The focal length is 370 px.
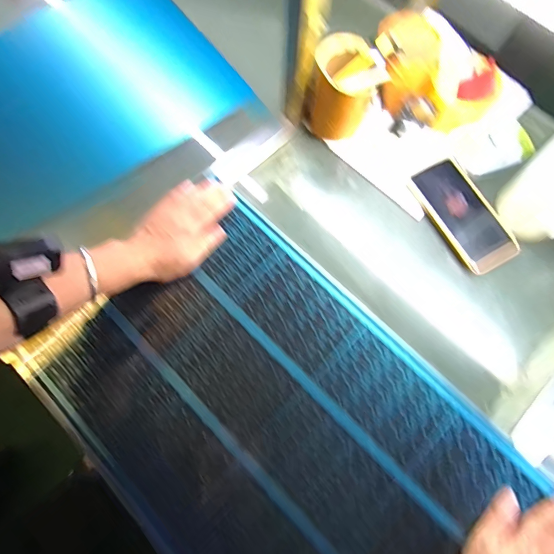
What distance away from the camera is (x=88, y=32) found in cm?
77.8

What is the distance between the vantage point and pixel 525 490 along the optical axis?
399 millimetres

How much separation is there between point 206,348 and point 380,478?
0.246 meters

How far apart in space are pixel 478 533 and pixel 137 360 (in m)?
0.418

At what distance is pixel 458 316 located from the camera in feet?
1.583

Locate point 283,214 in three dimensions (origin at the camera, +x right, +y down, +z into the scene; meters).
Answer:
(0.009, -0.085, 0.509)

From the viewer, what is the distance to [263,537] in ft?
1.262

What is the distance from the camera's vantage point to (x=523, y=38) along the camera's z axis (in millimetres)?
1264

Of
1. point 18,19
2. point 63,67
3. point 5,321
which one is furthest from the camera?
point 63,67

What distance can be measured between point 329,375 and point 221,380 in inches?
5.03

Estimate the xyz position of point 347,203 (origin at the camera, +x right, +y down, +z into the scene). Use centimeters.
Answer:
(10.4, -10.9, 54.7)

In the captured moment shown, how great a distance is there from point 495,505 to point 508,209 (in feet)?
1.163

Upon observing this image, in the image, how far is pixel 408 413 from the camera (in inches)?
16.54

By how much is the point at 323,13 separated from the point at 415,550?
58.3 cm

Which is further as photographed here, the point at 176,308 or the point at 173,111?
the point at 173,111

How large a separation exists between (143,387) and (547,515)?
0.469 meters

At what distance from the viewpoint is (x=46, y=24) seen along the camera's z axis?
711 millimetres

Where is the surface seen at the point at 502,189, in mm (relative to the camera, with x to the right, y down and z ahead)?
(300, -116, 488)

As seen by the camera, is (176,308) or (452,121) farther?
(452,121)

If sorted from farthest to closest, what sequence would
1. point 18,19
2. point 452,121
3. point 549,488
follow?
1. point 18,19
2. point 452,121
3. point 549,488

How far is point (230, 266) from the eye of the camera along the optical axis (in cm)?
47.7

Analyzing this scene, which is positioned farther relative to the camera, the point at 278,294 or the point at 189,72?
the point at 189,72

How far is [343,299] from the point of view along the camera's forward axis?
1.524 ft
